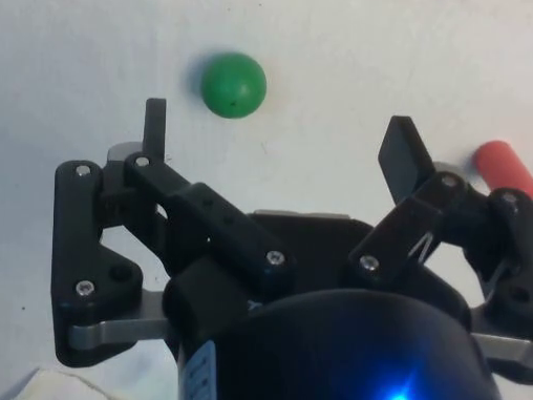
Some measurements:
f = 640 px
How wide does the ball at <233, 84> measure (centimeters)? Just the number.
4.3
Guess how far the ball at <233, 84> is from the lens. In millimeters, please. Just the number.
410
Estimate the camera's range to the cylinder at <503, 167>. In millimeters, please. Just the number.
460
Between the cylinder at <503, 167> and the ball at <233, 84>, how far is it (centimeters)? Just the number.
20.7
